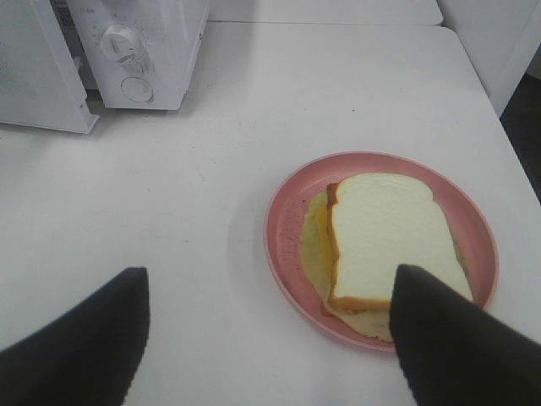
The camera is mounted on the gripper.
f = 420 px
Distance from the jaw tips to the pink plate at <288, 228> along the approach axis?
27 centimeters
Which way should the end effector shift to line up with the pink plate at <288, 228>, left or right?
Right
